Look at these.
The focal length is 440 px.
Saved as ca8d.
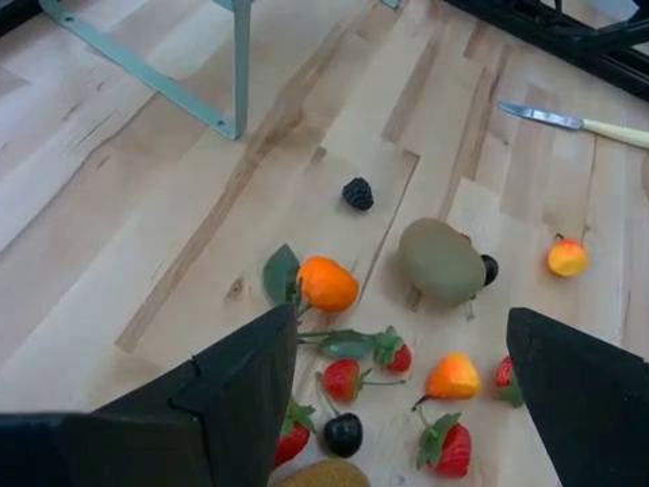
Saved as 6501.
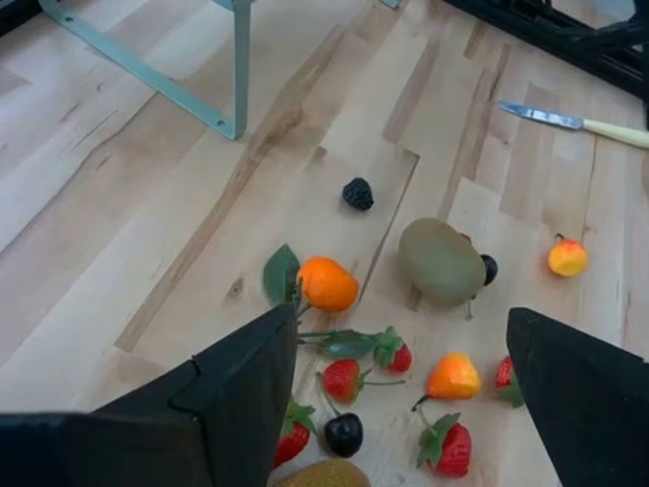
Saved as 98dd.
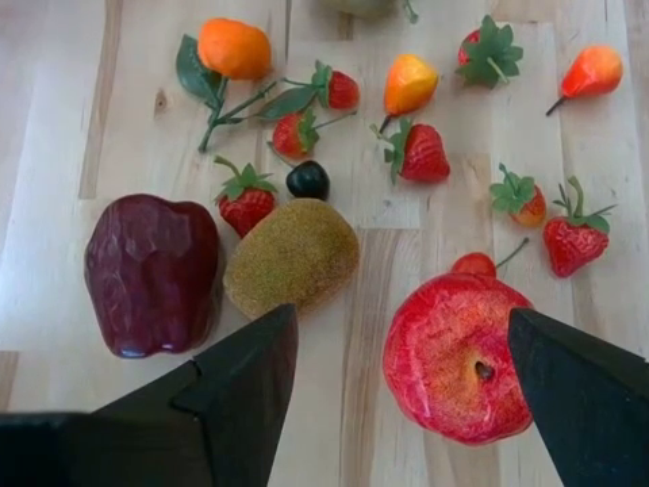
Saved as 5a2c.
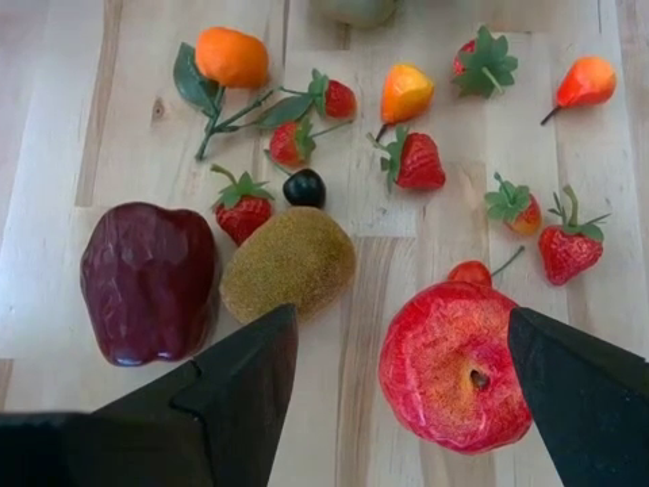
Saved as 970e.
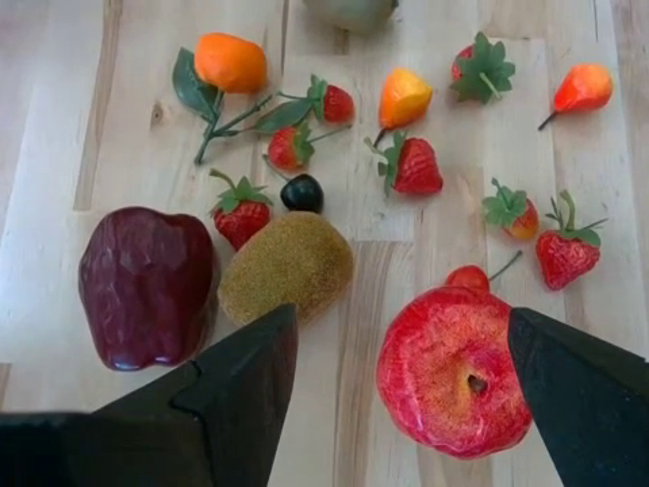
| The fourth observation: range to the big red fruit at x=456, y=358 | 7.0 inches |
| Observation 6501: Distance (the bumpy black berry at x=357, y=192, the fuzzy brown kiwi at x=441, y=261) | 3.6 inches |
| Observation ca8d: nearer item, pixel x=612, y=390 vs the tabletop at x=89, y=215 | Pixel x=612, y=390 |
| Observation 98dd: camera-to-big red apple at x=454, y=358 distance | 7.0 inches |
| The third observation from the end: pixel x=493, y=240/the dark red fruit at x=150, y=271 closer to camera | The dark red fruit at x=150, y=271 |
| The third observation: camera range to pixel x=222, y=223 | 10.9 inches |
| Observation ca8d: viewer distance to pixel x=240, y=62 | 12.1 inches |
